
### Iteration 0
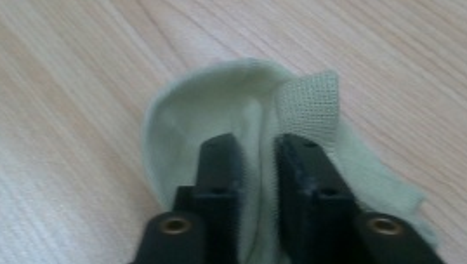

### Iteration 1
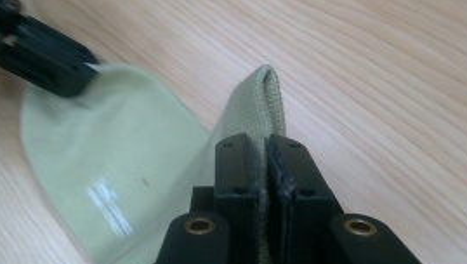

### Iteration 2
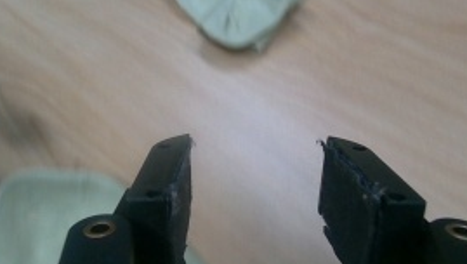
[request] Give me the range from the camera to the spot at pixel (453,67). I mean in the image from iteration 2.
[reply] Roughly 0.229 metres.
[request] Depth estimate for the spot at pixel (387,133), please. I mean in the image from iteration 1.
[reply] The spot at pixel (387,133) sits about 0.189 metres away.
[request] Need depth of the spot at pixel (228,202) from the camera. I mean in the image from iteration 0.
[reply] Roughly 0.075 metres.
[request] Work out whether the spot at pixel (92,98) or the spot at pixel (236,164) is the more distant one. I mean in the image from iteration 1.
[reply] The spot at pixel (92,98) is more distant.
